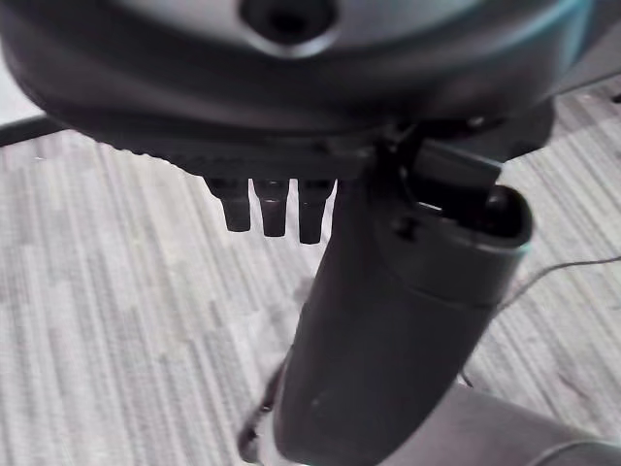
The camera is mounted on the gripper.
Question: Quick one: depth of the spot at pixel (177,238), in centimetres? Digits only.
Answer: 64.7

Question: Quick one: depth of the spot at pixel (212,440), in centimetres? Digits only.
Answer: 52.3

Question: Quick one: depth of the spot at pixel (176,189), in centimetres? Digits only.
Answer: 68.6

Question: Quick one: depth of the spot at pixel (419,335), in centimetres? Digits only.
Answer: 8.3

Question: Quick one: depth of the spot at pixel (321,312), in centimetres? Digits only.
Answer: 10.1

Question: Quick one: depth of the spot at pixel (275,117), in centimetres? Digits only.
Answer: 5.2

